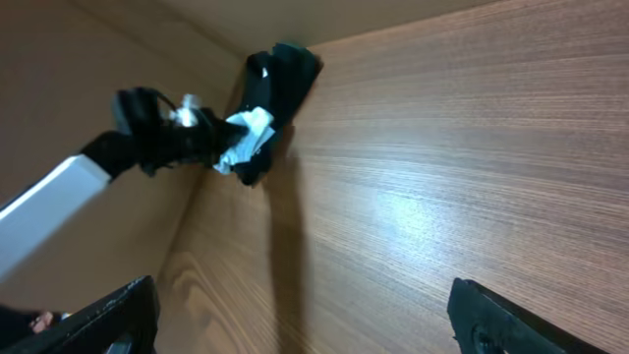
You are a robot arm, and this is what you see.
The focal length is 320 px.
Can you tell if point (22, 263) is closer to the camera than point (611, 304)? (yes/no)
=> no
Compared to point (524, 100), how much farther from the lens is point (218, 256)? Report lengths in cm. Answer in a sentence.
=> The depth of point (218, 256) minus the depth of point (524, 100) comes out to 34.2 centimeters.
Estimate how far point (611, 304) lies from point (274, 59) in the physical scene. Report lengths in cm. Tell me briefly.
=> The distance from point (274, 59) to point (611, 304) is 61.3 centimeters.
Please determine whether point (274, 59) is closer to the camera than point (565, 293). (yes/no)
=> no
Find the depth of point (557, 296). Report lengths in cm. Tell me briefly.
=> Point (557, 296) has a depth from the camera of 27.5 centimeters.
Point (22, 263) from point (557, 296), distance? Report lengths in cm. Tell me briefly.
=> The straight-line distance between point (22, 263) and point (557, 296) is 54.8 centimeters.
